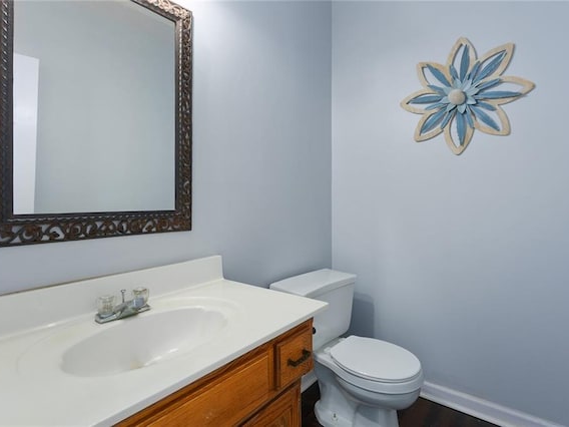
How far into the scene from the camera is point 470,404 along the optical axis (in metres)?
1.67

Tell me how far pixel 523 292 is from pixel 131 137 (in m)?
1.92

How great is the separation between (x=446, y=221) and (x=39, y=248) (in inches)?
72.1

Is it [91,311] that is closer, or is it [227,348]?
[227,348]

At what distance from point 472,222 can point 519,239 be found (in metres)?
0.22

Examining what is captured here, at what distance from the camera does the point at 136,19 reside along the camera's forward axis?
1.14 meters

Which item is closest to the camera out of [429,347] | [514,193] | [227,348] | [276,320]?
[227,348]

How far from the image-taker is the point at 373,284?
2020 millimetres

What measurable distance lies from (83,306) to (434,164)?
1782mm

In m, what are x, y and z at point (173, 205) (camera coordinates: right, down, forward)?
(-0.44, -0.03, 1.24)

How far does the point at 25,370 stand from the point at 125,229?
509mm

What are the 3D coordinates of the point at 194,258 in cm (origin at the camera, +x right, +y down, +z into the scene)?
(-38, 19, 132)

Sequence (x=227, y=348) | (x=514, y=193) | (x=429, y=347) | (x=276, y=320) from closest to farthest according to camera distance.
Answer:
(x=227, y=348) < (x=276, y=320) < (x=514, y=193) < (x=429, y=347)

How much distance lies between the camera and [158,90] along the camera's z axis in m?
1.20

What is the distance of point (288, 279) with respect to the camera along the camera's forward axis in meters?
1.73

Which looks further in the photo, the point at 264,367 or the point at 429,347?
the point at 429,347

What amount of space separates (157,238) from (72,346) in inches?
18.3

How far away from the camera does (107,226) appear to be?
105 cm

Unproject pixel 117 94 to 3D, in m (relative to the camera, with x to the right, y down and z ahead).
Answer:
(-0.58, -0.42, 1.10)

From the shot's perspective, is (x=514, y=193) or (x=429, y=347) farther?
(x=429, y=347)

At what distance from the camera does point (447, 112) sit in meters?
1.72

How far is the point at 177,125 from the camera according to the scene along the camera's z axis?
1.24 meters

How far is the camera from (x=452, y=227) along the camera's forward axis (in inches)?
67.9
